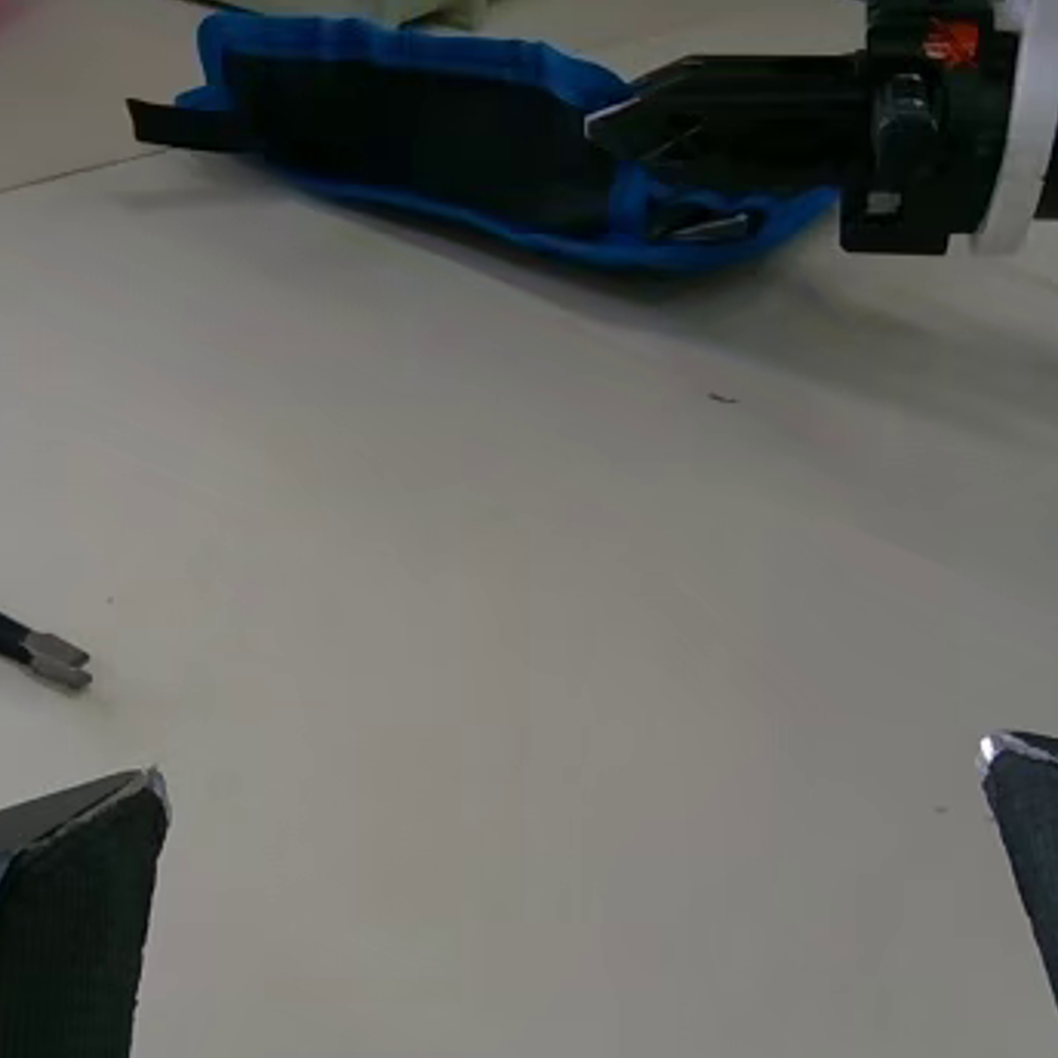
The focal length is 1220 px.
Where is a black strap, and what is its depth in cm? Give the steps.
Pixel: (164, 124)
Edge pixels: (133, 120), (252, 137)
Size in the image = √((252 - 133)² + (137 - 120)²) = 120 px
True size ≈ 3.9 cm
Distance = focal length · true size / size in the image = 1220 · 3.9 / 120 = 39.6 cm
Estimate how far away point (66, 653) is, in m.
0.22
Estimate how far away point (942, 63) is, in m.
0.30
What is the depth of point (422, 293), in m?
0.36
